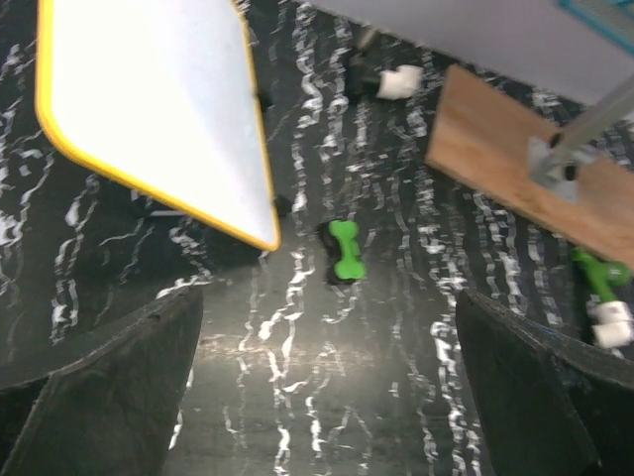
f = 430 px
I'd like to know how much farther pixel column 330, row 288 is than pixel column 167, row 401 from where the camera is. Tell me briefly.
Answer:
About 0.379m further away.
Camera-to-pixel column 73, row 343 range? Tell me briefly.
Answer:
Somewhere near 0.091m.
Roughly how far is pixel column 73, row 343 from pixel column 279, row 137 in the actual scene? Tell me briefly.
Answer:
Around 0.490m.
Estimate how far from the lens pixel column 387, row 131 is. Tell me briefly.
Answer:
0.627m.
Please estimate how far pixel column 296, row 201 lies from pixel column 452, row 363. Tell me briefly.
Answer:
Best guess: 0.274m.
